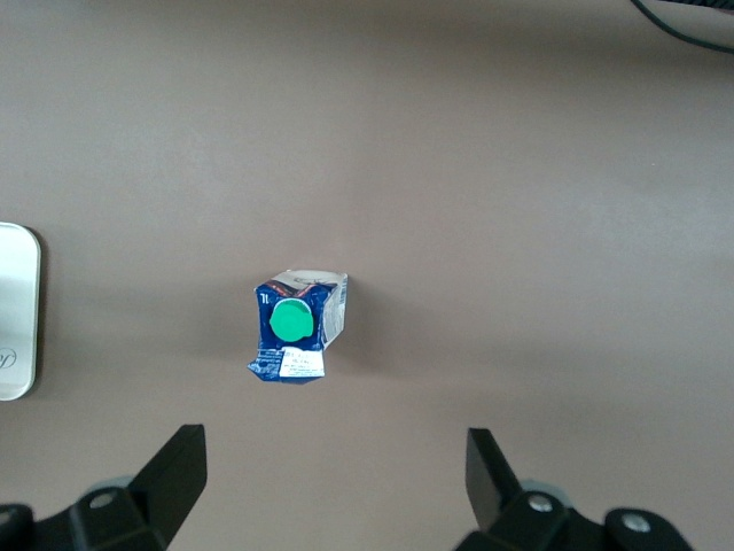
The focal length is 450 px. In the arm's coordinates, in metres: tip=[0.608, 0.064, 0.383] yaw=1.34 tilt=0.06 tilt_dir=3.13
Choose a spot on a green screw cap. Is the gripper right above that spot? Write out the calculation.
Green screw cap: pixel (291, 320)
Going straight down, the gripper lands at: (362, 309)
Error right in the image ≈ -0.050 m
Error up in the image ≈ 0.017 m, ignoring height (the point only appears below the landing spot because of the viewpoint)
Image right, in the arm's axes = (cos(yaw), sin(yaw)) = (cos(1.34), sin(1.34)) = (0.229, 0.973)
Image up, in the arm's axes = (-sin(yaw), cos(yaw)) = (-0.973, 0.229)
Move = error right × image right + error up × image up = -0.050 × (0.229, 0.973) + 0.017 × (-0.973, 0.229) = (-0.028, -0.045) m
Target = tip + move = (0.608, 0.064) + (-0.028, -0.045) = (0.580, 0.019) m
Length of the move = √((-0.028)² + (-0.045)²) = 0.053 m
Lined up (within 0.02 m)? 0.053 ≥ 0.02, so no
